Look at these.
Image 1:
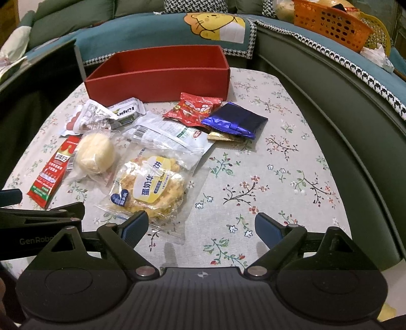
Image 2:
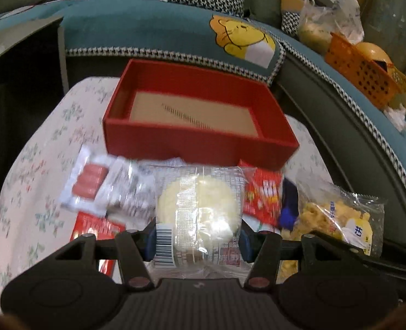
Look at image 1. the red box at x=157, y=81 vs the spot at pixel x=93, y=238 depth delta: 0.235 m.
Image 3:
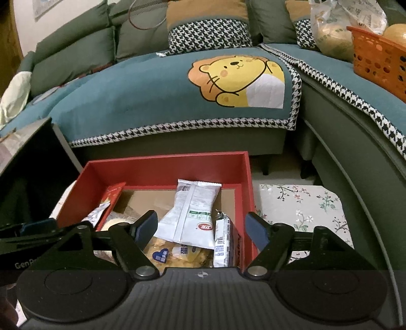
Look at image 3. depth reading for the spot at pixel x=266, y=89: 0.394 m.
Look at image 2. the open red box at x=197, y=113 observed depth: 0.380 m.
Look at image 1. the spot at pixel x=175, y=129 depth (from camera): 0.273 m.
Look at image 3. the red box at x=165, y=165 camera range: 0.295 m.
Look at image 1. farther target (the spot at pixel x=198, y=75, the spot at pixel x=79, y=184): The spot at pixel x=198, y=75.
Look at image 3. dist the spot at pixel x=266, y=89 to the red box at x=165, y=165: 0.292 m.
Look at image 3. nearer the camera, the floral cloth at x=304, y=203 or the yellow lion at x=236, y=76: The floral cloth.
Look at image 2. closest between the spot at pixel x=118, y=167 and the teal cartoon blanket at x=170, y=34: The spot at pixel x=118, y=167.
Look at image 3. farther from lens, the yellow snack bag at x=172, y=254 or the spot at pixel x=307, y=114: The spot at pixel x=307, y=114.
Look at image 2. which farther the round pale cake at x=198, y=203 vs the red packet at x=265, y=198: The red packet.
